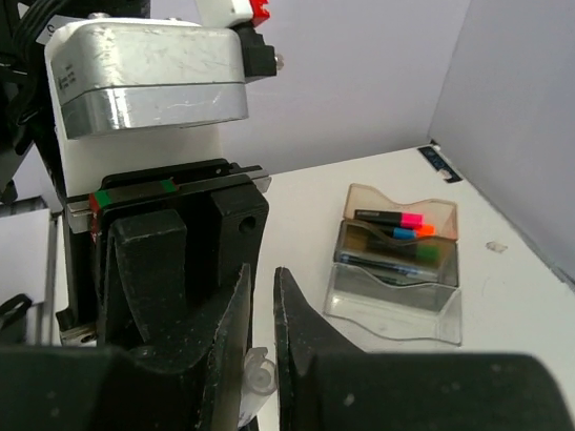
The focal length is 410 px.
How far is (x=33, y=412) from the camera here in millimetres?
30

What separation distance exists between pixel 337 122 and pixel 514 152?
0.307 m

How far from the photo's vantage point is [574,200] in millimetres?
593

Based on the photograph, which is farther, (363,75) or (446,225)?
(363,75)

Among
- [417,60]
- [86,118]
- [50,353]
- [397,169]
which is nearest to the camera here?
[50,353]

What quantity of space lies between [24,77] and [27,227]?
1.725 feet

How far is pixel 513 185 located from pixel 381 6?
1.191ft

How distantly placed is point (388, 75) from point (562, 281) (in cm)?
44.0

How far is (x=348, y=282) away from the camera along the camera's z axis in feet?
1.813

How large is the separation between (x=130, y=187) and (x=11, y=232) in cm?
59.1

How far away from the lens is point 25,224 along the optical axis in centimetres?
60.5

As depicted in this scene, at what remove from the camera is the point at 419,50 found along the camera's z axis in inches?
29.15

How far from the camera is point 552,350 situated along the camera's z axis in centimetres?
49.3

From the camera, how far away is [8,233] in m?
0.592

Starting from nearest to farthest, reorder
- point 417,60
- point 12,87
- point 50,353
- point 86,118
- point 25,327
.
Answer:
point 50,353
point 86,118
point 12,87
point 25,327
point 417,60

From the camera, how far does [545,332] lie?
1.669ft

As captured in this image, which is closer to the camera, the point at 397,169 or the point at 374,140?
the point at 397,169

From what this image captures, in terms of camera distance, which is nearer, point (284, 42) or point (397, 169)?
point (284, 42)

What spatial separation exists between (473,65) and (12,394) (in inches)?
31.96

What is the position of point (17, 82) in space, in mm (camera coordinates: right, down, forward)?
(-110, -54, 166)

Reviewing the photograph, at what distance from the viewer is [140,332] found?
13.8cm

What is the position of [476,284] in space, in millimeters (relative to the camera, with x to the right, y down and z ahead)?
(255, 93, 554)

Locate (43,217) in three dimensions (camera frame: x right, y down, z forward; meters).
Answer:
(-0.371, 0.002, 0.615)
